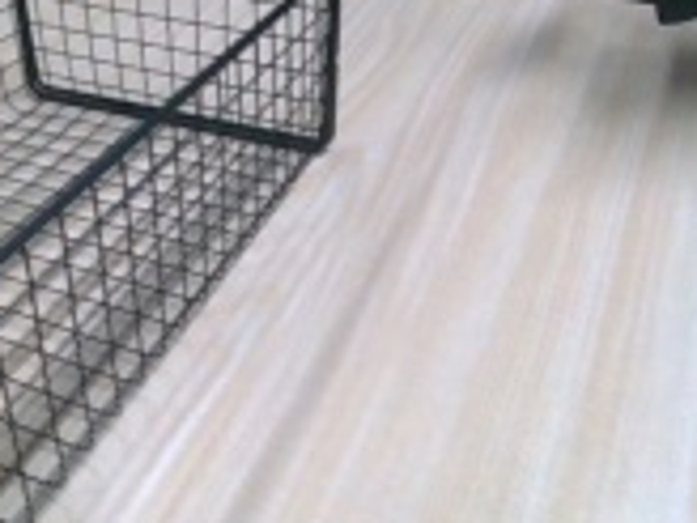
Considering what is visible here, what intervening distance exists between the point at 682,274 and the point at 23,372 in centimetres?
20.8

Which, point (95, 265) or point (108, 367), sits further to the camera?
point (95, 265)

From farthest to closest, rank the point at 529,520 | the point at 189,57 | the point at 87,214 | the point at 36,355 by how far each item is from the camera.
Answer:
the point at 189,57 → the point at 87,214 → the point at 36,355 → the point at 529,520

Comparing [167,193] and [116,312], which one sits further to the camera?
[167,193]

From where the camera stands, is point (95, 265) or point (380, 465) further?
point (95, 265)

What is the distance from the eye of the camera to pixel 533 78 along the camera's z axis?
432 millimetres

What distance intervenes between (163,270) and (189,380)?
53mm

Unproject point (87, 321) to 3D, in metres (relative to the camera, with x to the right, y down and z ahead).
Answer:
(-0.081, 0.018, 0.279)

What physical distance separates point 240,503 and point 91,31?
12.53 inches

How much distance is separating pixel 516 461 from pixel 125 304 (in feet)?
0.410

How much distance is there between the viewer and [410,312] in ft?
0.957

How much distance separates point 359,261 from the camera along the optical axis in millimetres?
312

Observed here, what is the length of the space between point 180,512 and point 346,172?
0.169 m

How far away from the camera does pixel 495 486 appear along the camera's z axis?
239 millimetres

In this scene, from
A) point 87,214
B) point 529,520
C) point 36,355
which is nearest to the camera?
point 529,520

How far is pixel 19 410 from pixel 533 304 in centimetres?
15.7

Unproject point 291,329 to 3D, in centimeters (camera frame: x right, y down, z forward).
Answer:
(-1.8, 2.0, 28.3)

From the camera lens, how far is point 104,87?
415mm

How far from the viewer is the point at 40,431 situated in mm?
239

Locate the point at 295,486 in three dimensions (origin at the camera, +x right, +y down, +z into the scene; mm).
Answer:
(-14, 55, 235)

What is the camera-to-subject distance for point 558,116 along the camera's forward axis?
401 millimetres

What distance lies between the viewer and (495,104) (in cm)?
41.0

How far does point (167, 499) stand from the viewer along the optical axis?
229 millimetres
